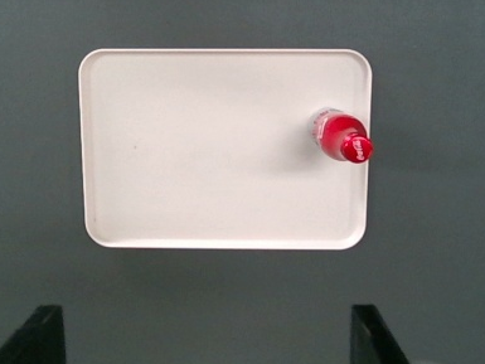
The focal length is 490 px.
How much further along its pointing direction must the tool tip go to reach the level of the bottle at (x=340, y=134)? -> Around 13.7 in to go.
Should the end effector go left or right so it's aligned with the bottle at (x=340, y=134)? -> The bottle at (x=340, y=134)? right.
